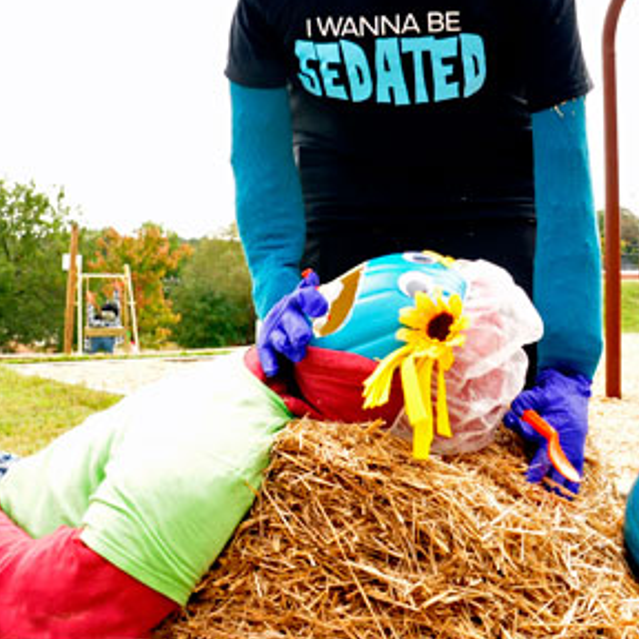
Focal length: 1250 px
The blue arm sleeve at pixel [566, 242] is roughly 0.1 meters across.
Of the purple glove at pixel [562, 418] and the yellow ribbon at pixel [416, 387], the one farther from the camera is the purple glove.
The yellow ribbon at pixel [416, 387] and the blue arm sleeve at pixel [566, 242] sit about 0.5 meters from each other.
